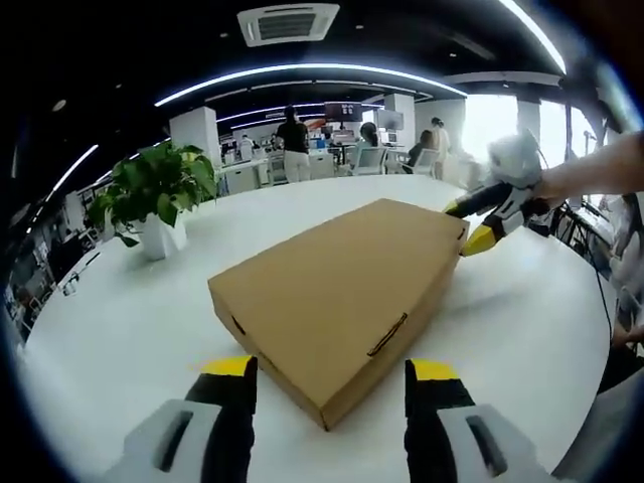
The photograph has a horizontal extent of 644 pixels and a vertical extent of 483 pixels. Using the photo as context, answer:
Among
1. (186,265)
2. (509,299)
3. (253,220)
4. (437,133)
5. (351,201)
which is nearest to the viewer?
(509,299)

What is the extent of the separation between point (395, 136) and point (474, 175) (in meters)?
1.78

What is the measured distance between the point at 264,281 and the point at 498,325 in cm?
28.5

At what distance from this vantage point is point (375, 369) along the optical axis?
12.3cm

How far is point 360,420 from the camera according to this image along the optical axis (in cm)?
14.6

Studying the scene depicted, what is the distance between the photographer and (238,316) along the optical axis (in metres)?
0.14

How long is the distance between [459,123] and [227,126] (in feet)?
20.65

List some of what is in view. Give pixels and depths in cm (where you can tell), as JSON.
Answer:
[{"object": "shut brown cardboard shoe box", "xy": [342, 287], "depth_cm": 14.9}, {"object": "round white table", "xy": [111, 322]}, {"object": "potted green plant", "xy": [151, 196]}]

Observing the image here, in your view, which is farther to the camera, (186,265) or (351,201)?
(351,201)

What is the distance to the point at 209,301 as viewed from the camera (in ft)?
0.95

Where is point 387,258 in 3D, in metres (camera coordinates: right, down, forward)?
(0.051, -0.004, 0.189)

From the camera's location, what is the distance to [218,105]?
12.852 ft

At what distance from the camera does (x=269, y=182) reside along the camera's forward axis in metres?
2.95

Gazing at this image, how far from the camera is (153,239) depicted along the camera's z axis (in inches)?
15.52

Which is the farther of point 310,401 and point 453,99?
point 453,99

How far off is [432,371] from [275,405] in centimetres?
14.7

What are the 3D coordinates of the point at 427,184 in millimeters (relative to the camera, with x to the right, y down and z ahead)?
(437, -360, 859)

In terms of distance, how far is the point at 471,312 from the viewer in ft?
0.77
